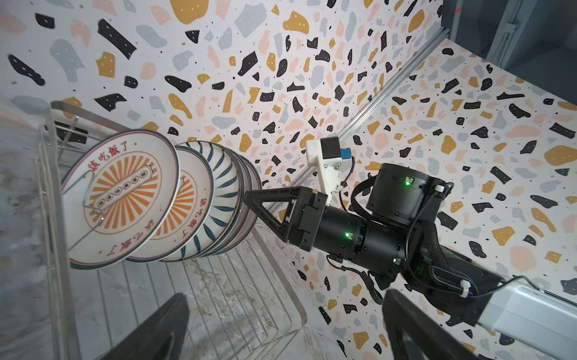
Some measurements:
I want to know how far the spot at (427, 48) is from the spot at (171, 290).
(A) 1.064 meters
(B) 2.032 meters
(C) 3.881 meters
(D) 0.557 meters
A

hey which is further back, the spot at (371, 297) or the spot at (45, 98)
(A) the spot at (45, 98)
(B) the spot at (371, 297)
B

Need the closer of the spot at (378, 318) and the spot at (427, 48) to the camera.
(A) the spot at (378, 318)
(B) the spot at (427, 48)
A

